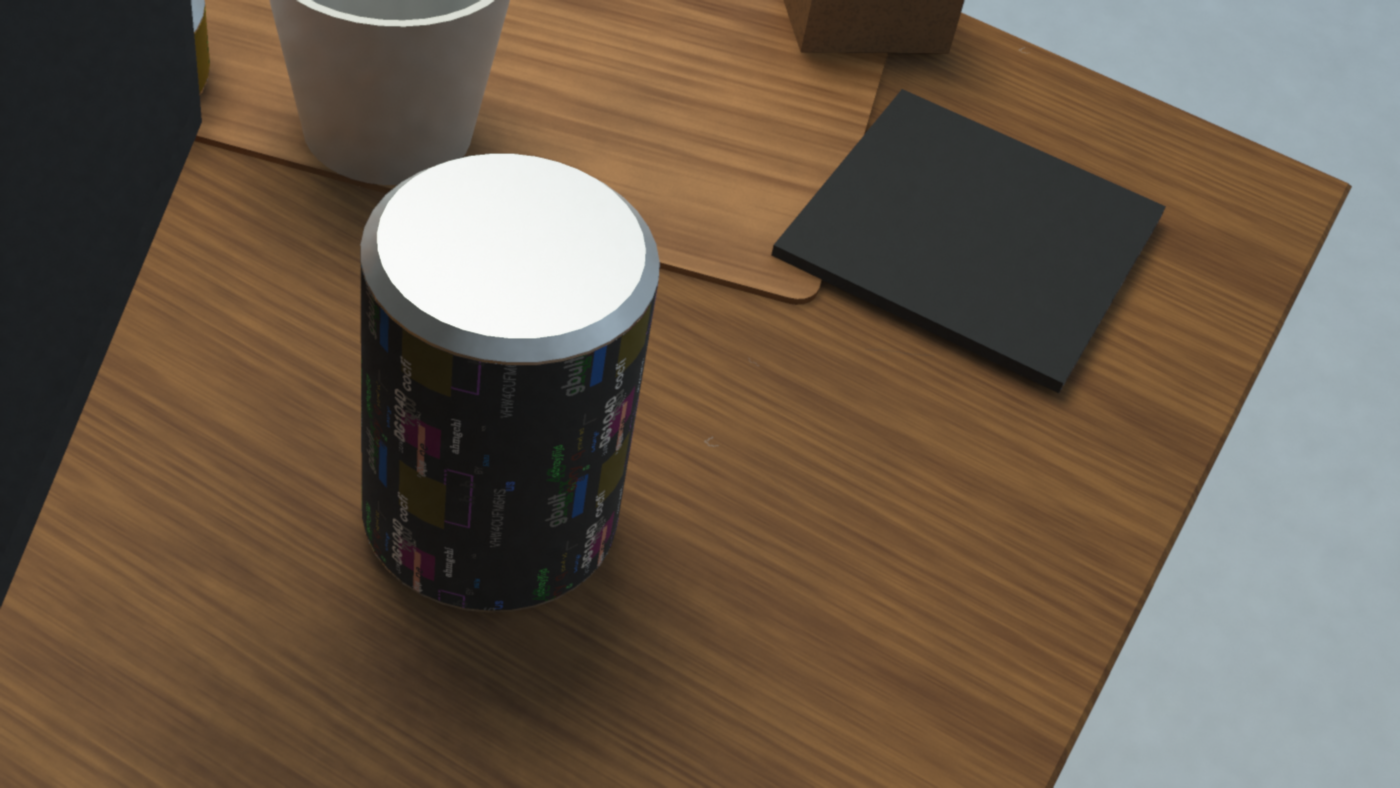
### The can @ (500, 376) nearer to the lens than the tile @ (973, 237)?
yes

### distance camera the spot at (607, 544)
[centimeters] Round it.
around 50 centimeters

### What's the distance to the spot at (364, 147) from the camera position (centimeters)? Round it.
around 58 centimeters

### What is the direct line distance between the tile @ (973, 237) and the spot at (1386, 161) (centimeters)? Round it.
around 181 centimeters

